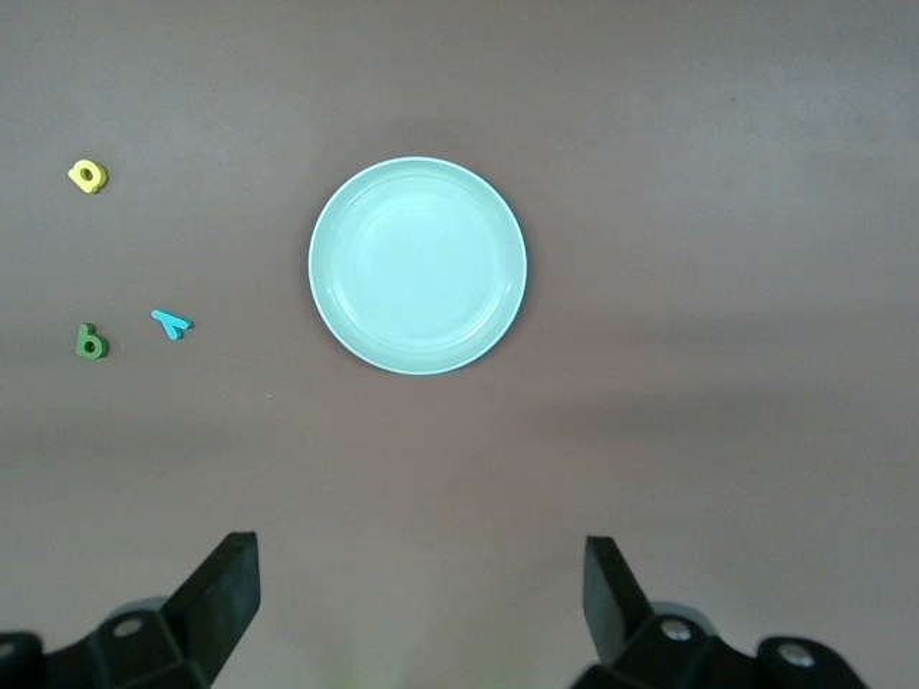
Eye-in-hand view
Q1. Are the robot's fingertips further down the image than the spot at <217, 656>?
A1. No.

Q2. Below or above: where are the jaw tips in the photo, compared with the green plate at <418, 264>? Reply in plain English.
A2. In the photo, the jaw tips are below the green plate at <418, 264>.

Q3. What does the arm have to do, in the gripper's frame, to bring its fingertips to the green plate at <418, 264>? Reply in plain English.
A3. That's 2.8 centimetres left, 9.4 centimetres up and 37.6 centimetres forward.

